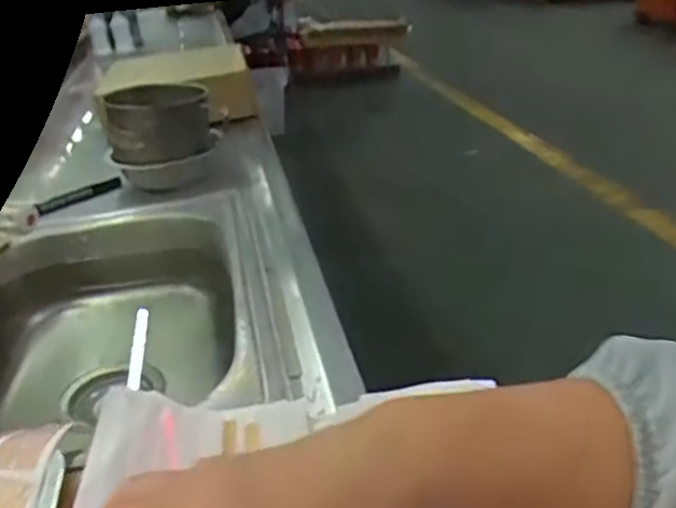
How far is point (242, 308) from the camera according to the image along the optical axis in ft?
2.058

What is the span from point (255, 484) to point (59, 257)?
64.1cm

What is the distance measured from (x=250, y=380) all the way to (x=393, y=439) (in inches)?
10.33

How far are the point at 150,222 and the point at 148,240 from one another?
2.4 centimetres

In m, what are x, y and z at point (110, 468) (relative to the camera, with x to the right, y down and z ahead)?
(-0.137, 0.129, 0.412)

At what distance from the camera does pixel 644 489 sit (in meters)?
0.280

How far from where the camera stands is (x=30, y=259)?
81.2cm

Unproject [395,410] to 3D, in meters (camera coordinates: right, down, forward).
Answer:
(0.024, 0.066, 0.290)

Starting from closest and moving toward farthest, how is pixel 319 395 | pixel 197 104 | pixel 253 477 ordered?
pixel 253 477 < pixel 319 395 < pixel 197 104

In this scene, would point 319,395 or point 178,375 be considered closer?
point 319,395

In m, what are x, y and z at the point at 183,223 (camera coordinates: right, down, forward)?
(-0.187, -0.037, 0.830)

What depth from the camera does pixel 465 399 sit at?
288 mm

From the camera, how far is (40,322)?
0.781m

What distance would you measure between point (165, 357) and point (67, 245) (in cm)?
19.4

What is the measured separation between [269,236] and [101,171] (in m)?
0.318

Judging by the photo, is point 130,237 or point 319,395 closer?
point 319,395

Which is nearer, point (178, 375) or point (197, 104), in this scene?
point (178, 375)

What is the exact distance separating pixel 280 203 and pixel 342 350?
343mm

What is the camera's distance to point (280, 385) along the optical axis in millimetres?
515

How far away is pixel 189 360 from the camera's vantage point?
0.765m

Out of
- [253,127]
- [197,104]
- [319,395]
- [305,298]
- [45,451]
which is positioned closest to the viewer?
[45,451]

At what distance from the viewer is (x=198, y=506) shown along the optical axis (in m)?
0.261

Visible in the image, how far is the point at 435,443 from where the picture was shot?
0.895 feet
